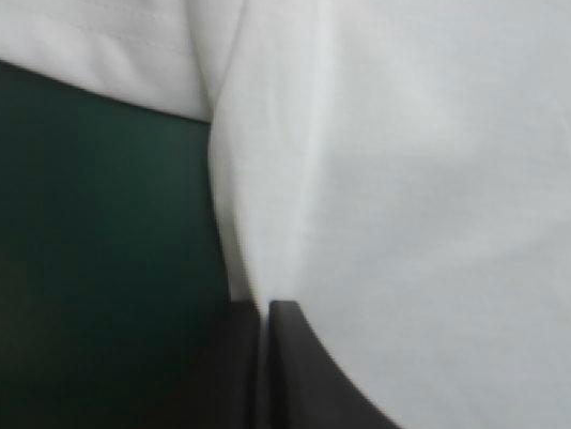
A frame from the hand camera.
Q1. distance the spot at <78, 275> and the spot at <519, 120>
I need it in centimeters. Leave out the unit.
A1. 11.4

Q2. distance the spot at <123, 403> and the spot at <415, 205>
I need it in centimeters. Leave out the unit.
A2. 8.2

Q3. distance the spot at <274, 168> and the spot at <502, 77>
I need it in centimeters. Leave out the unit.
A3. 6.4

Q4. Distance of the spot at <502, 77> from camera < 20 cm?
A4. yes

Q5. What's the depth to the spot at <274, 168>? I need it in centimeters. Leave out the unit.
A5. 12.3

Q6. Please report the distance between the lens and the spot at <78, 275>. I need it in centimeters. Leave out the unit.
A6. 11.7

